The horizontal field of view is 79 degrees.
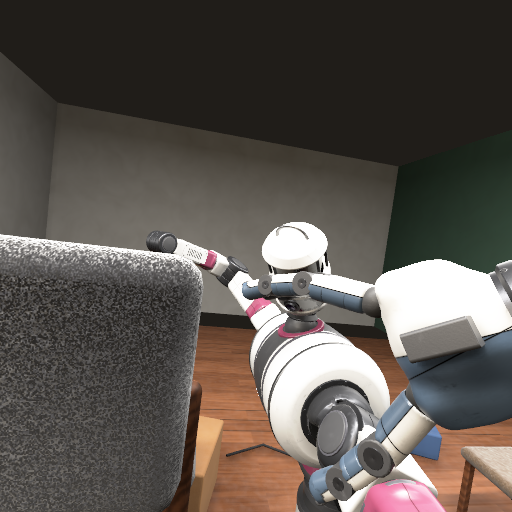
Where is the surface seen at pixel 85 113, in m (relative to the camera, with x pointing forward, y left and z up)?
(4.744, 2.605, 2.178)

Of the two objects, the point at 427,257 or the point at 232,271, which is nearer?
the point at 232,271

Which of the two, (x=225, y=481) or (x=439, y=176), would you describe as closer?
(x=225, y=481)

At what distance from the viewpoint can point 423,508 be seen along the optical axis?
12.97 inches

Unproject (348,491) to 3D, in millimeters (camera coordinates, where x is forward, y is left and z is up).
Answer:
(202, -60, -153)

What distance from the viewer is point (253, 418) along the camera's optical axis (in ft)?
7.793

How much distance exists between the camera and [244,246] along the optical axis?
5326mm

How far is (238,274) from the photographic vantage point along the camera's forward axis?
1.109 m

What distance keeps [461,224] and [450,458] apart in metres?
3.029

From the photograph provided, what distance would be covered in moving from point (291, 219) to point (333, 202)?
83.1 cm

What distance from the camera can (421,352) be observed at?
14.7 centimetres

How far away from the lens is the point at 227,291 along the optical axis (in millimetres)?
5338

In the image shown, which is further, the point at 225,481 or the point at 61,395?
the point at 225,481

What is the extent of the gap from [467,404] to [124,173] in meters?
5.408

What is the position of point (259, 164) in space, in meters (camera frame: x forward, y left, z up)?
(5.258, -0.059, 1.550)

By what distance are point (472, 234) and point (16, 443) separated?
472.3 cm

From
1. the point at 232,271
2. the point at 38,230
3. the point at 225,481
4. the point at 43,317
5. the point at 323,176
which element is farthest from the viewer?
the point at 323,176

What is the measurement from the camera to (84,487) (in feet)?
1.799

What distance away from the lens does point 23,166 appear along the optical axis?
4.001 m

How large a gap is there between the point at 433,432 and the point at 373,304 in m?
2.607

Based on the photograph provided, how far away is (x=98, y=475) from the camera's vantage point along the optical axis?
0.551 metres

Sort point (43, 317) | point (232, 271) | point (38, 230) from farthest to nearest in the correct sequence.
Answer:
point (38, 230) → point (232, 271) → point (43, 317)

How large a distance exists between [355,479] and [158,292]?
16.68 inches
